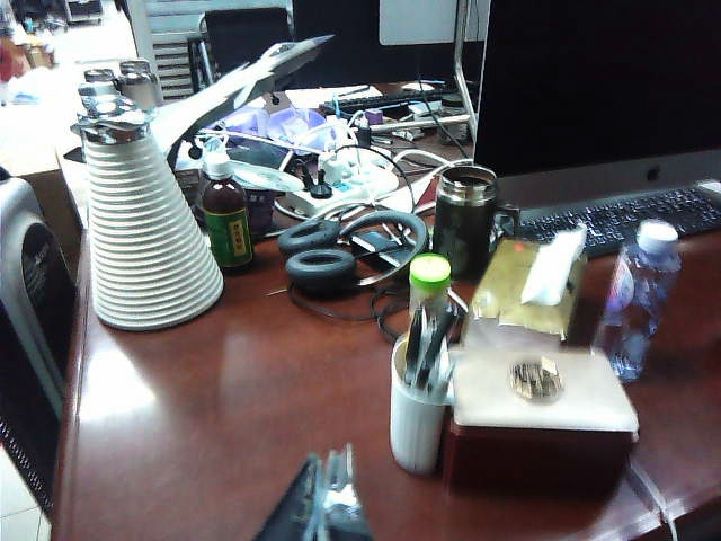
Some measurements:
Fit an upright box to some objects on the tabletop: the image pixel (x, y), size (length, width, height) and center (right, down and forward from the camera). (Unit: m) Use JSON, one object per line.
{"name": "white pen holder", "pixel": [416, 417], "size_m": [0.078, 0.033, 0.100], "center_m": [0.041, 0.136, 0.471]}

